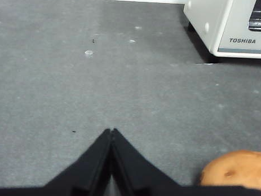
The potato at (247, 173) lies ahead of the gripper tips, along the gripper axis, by 55mm.
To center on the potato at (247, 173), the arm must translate right.
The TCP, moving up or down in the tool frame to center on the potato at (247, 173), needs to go 60mm down.
